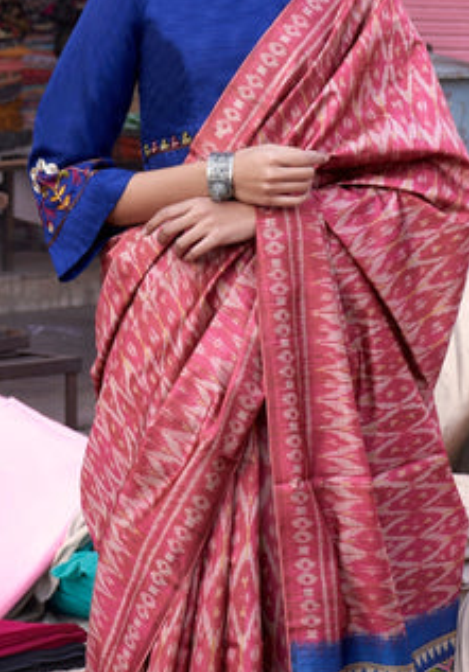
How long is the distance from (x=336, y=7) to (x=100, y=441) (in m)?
0.69

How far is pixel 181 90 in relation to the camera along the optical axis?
3134 mm

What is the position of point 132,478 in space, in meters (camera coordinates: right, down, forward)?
(-0.14, 0.19, 3.07)

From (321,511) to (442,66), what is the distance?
7705 millimetres

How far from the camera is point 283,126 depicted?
10.1ft

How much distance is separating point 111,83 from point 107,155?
0.43ft

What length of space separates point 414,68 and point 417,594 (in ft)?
2.42

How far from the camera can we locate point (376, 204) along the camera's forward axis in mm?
3089

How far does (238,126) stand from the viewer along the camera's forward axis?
3.08 meters

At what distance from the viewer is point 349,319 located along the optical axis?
306 centimetres

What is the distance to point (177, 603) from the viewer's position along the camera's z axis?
297 cm

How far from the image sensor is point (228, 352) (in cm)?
301

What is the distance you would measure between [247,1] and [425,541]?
2.57ft

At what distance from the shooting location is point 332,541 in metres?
3.00

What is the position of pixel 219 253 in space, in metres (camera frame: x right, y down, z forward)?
(-0.02, -0.11, 3.06)

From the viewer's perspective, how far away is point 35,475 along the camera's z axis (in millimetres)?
4345

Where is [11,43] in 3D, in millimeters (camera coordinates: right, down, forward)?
(-1167, -1535, 11963)

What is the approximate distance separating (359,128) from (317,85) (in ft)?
0.29
